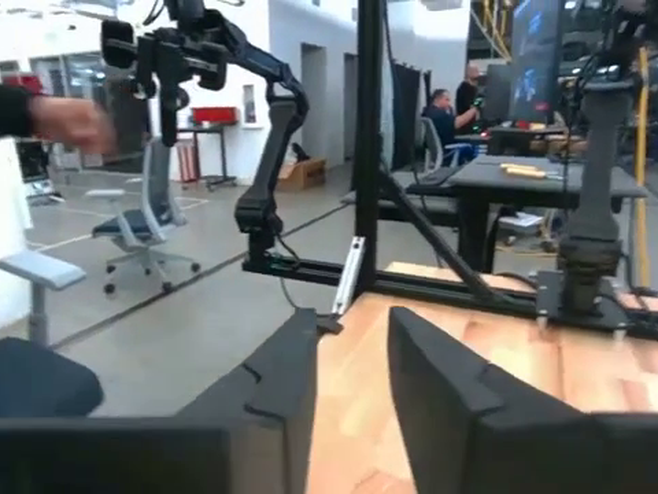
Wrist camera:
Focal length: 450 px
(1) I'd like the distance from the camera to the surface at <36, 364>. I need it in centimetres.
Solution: I'd estimate 109.0 centimetres.
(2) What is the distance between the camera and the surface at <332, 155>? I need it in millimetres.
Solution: Its depth is about 6570 millimetres.
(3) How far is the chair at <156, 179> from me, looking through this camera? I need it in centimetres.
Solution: The chair at <156, 179> sits about 289.0 centimetres away.
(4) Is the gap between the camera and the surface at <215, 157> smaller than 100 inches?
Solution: Nope.
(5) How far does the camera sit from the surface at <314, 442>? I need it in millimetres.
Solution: Estimated at 471 millimetres.
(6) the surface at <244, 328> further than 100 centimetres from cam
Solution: Yep.
